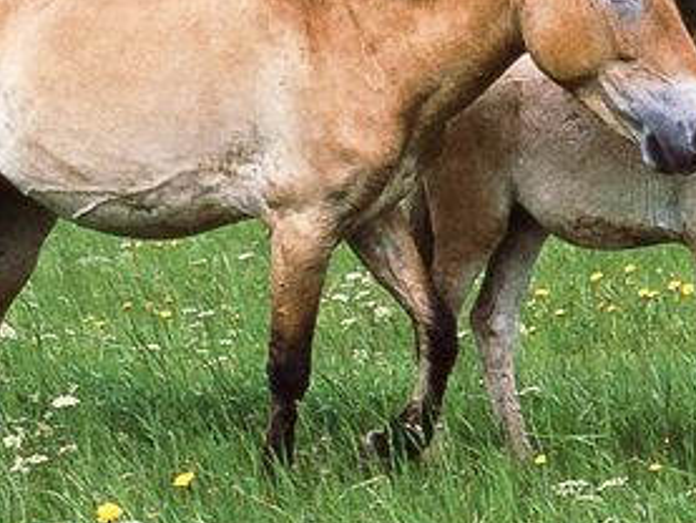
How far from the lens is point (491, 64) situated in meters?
6.90

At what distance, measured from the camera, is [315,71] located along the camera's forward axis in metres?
6.95

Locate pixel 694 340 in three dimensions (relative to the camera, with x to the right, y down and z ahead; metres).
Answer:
(1.70, 0.39, 9.61)

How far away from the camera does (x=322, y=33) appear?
7012 millimetres

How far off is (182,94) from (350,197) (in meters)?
0.79

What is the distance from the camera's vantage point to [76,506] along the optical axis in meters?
5.91

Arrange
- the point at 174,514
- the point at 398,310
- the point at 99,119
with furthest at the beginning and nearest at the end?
the point at 398,310, the point at 99,119, the point at 174,514

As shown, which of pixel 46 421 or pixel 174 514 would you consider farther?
pixel 46 421

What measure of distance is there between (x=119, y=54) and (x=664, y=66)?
7.01ft

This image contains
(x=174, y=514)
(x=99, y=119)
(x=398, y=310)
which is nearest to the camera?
(x=174, y=514)

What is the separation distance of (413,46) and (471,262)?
1.14m

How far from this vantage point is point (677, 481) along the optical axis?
20.4ft

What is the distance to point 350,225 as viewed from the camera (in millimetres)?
7017

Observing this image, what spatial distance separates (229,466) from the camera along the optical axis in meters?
6.84

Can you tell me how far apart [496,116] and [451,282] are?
68 centimetres

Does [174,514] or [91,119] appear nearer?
[174,514]

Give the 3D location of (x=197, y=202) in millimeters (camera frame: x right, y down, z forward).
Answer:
(-558, -219, 7265)

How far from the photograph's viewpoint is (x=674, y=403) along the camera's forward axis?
7888mm

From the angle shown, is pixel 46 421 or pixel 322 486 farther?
pixel 46 421

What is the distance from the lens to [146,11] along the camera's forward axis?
7392mm

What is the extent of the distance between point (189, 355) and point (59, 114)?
1.70 m

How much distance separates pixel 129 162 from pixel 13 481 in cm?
163

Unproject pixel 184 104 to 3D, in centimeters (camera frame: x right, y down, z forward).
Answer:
(-60, -58, 718)
